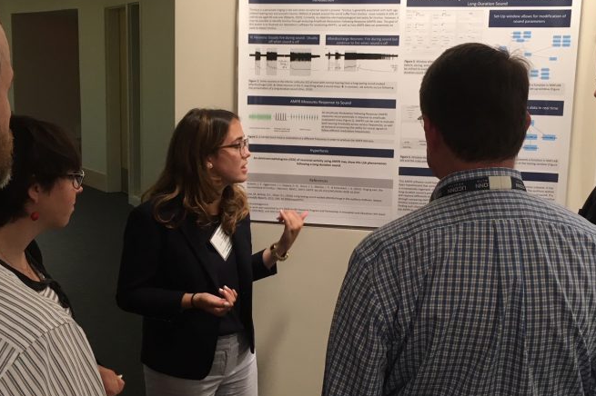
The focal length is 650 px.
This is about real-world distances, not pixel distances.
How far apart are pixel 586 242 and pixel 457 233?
250mm

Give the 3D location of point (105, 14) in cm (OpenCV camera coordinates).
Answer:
(-262, -250, 894)

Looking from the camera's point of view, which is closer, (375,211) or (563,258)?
(563,258)

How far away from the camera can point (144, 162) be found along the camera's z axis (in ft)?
26.6

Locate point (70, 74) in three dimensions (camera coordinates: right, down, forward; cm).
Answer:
(-412, -224, 1186)

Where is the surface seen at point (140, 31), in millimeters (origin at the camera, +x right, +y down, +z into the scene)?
(-1881, -1990, 7864)

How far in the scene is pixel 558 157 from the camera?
2431 mm

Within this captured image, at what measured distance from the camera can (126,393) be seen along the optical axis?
12.8 feet

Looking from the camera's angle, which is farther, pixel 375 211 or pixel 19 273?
pixel 375 211

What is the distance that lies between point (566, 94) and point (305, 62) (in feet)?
3.16

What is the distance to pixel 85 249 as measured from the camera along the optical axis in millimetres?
6844

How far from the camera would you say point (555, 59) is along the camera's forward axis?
239 cm

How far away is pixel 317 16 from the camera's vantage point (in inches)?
98.6

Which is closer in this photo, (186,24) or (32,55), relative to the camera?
(186,24)

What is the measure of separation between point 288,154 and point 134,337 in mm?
2801

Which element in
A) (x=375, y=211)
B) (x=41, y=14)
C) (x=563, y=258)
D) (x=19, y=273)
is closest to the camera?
(x=563, y=258)

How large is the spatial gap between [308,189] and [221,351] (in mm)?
770

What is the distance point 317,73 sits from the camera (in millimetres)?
2525

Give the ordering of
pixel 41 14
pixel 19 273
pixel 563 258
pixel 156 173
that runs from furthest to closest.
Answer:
pixel 41 14 → pixel 156 173 → pixel 19 273 → pixel 563 258

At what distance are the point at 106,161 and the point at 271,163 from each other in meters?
7.36

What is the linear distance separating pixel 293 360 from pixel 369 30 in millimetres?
1339

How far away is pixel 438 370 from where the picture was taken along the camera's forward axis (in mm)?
1196

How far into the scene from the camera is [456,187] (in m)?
1.22
